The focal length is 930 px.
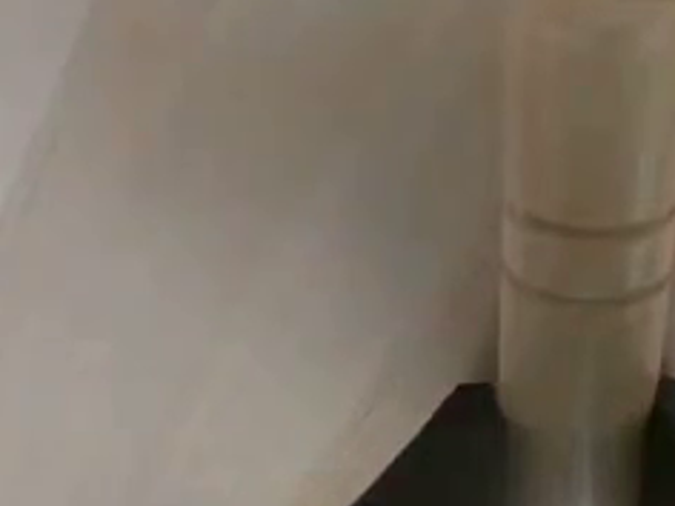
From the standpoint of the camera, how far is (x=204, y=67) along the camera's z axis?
0.316ft

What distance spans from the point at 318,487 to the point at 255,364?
0.019m

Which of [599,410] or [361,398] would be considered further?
[361,398]

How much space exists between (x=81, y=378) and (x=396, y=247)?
43 millimetres

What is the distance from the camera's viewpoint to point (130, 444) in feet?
0.394

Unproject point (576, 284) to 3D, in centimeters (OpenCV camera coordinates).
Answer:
(2.1, 0.3, 8.0)

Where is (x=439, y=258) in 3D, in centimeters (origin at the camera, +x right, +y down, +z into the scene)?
(1.1, 0.1, 10.1)

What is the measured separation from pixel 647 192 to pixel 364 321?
0.131ft

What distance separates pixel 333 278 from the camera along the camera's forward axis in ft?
0.343

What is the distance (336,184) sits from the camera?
100 mm

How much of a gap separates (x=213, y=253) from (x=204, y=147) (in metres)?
0.012

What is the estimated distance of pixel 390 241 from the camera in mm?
102

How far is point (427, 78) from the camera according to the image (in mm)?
93

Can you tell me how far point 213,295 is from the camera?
10.8 cm

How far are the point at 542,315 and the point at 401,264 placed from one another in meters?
0.023

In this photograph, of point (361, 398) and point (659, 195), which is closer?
point (659, 195)

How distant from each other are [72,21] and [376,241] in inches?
1.48

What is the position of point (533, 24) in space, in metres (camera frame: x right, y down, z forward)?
(0.016, -0.019, 0.074)

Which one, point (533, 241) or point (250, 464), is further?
point (250, 464)

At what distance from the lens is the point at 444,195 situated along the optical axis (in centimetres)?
9.8

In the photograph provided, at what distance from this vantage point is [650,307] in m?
0.083
